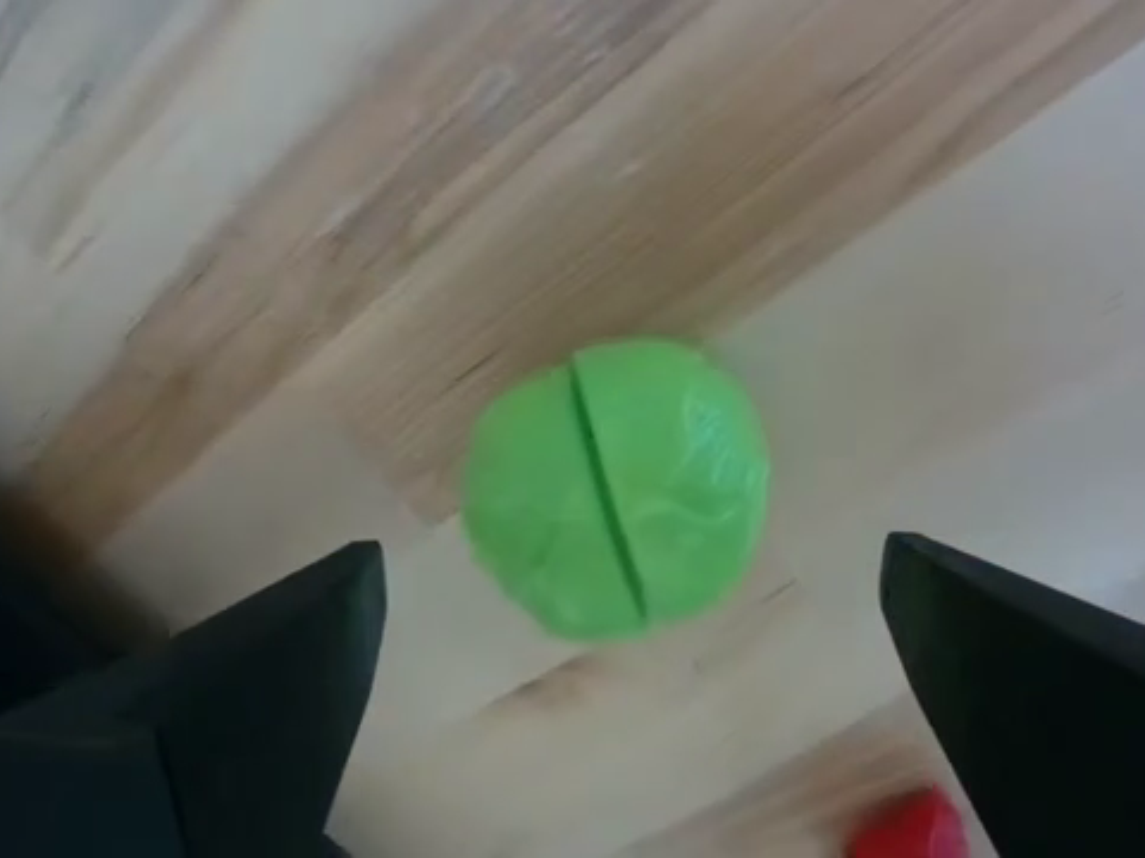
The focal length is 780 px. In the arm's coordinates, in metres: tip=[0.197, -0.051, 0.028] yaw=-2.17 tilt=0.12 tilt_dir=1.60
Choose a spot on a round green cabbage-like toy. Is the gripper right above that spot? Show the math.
Round green cabbage-like toy: pixel (616, 461)
Going straight down, the gripper lands at: (630, 543)
Error right in the picture ≈ -0.003 m
Error up in the picture ≈ 0.013 m
Picture right, in the arm's axes = (cos(yaw), sin(yaw)) = (cos(-2.17), sin(-2.17)) = (-0.564, -0.826)
Picture up, in the arm's axes = (-sin(yaw), cos(yaw)) = (0.826, -0.564)
Move = error right * picture right + error up * picture up = -0.003 * (-0.564, -0.826) + 0.013 * (0.826, -0.564) = (0.012, -0.005) m
Target = tip + move = (0.197, -0.051) + (0.012, -0.005) = (0.209, -0.056) m
Distance to move = sqrt(0.012^2 + (-0.005)^2) = 0.013 m
Lined up (within 0.02 m)? 0.013 < 0.02, so yes
